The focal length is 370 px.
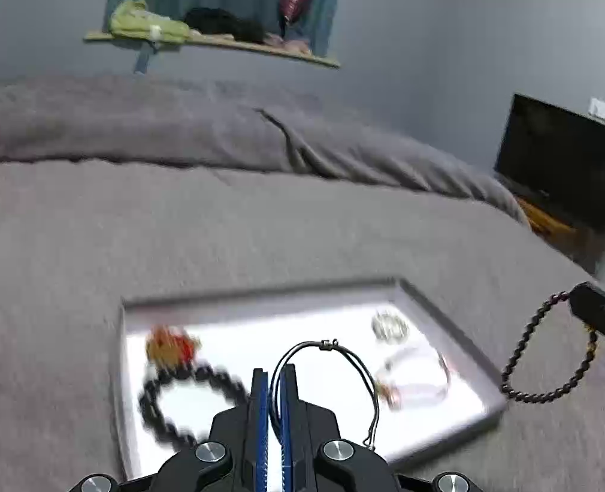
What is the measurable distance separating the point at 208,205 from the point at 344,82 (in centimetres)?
213.1

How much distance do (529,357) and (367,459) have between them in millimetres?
390

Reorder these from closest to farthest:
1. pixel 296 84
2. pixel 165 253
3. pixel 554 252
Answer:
pixel 165 253, pixel 554 252, pixel 296 84

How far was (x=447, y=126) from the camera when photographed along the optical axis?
229.9cm

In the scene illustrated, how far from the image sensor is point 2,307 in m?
0.265

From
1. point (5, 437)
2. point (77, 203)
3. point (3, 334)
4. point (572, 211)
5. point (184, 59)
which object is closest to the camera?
point (5, 437)

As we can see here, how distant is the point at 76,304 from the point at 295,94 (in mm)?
1264

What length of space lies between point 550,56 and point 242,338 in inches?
84.56

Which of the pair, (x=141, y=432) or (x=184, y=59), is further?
(x=184, y=59)

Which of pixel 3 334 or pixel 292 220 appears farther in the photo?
pixel 292 220

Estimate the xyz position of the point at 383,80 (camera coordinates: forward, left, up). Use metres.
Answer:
(2.424, -0.590, 1.194)

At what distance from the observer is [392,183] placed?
0.883 metres

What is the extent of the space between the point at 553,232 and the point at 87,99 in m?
1.684

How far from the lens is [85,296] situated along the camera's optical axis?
1.030 ft

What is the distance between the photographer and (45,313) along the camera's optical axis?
27.8cm

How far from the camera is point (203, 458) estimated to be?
71 millimetres

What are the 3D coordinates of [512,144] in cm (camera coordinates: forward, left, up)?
(159.7, -105.5, 53.6)

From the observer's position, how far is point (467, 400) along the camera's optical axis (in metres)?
0.287

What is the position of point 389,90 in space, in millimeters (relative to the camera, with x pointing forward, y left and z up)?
(2473, -636, 1140)

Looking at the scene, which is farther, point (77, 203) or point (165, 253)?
point (77, 203)

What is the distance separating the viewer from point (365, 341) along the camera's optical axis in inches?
13.35

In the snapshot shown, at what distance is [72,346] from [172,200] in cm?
34.6

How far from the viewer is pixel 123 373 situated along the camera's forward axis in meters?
0.224
